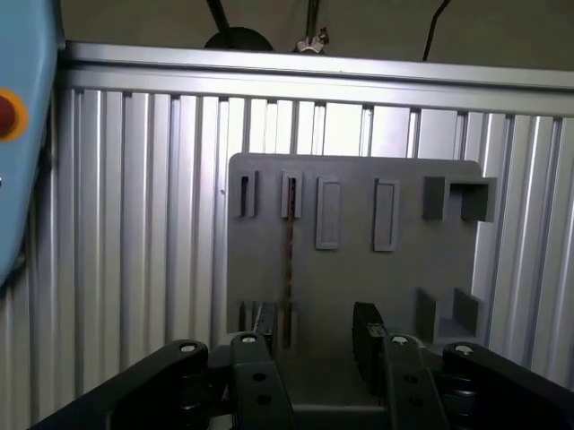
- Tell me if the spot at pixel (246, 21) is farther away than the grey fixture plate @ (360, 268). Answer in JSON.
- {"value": true}
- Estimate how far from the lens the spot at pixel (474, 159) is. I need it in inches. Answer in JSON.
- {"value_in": 11.6}
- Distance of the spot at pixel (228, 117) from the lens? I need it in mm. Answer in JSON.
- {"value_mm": 291}
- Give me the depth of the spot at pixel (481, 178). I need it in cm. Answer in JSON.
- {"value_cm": 25.4}
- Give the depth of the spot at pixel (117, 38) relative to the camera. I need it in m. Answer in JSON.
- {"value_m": 1.043}
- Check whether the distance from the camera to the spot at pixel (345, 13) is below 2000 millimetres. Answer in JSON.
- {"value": true}
